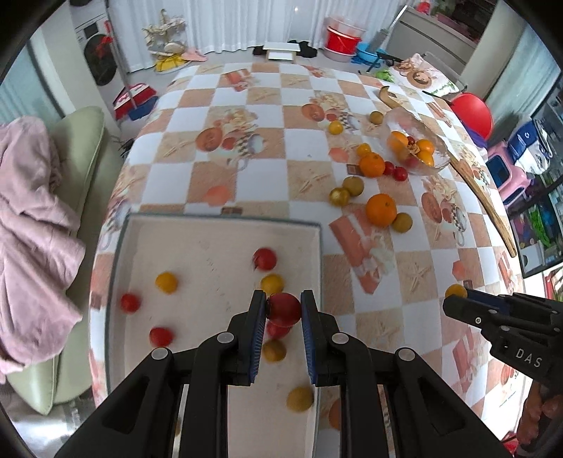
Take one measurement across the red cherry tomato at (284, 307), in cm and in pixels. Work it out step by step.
Real span ~ 1.9 cm
Endpoints: (284, 292), (284, 327)
Apparent span = 327 - 292 = 35 px
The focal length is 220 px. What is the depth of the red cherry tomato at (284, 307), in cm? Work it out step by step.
Depth = focal length * real span / apparent span = 220 * 1.9 / 35 = 11.9 cm
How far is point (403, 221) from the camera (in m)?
0.232
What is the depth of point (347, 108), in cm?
33.5
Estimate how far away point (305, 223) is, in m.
0.206
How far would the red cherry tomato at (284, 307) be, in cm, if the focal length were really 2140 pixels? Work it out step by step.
Depth = focal length * real span / apparent span = 2140 * 1.9 / 35 = 116.2 cm
